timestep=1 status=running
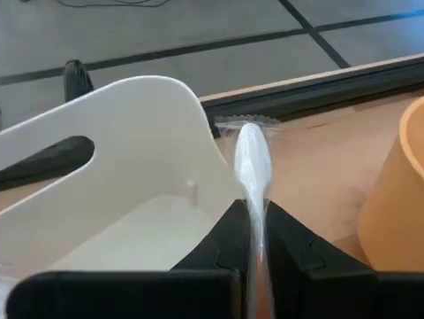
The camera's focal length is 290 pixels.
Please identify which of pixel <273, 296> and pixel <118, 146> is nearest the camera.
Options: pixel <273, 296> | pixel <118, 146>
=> pixel <273, 296>
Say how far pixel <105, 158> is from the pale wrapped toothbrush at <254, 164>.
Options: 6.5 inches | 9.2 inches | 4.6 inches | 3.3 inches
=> 3.3 inches
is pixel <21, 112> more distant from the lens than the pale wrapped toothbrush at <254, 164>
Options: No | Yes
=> Yes
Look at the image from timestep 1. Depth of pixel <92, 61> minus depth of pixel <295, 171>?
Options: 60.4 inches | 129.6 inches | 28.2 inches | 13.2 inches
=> 60.4 inches
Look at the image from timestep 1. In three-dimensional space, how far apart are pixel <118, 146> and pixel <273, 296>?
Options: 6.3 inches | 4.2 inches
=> 4.2 inches
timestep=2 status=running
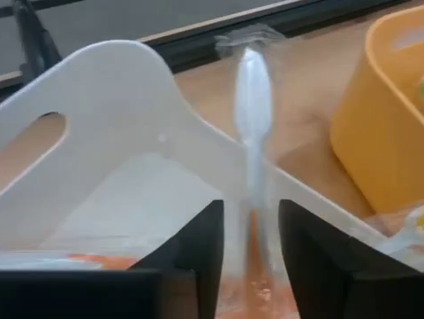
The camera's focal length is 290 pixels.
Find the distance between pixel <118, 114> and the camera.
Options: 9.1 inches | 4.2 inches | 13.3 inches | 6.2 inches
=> 6.2 inches
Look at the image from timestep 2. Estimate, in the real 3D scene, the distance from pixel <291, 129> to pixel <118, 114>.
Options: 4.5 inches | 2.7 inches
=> 4.5 inches
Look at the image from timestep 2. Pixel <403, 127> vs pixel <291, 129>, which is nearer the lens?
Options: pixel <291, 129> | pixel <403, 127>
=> pixel <403, 127>
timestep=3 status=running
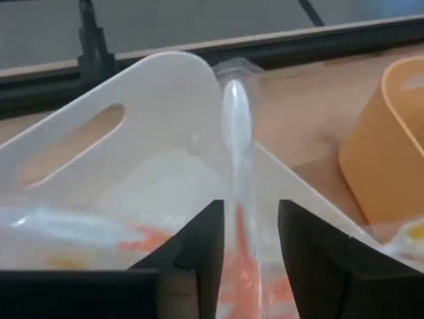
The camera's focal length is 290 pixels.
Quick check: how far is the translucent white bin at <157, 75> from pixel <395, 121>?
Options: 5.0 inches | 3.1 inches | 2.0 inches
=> 5.0 inches
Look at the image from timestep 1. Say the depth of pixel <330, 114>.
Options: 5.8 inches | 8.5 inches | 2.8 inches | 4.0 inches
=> 8.5 inches
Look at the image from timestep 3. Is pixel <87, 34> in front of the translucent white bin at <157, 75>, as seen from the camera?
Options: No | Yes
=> No
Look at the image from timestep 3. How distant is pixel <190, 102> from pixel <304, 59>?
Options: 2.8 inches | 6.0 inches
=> 6.0 inches
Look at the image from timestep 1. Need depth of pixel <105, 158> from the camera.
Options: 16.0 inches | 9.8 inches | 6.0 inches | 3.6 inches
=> 6.0 inches
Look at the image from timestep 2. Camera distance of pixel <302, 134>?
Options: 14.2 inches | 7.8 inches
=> 7.8 inches
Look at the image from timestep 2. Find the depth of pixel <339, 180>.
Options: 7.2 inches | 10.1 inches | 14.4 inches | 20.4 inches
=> 7.2 inches
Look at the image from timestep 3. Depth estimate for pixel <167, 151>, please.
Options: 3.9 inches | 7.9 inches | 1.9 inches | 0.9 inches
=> 7.9 inches
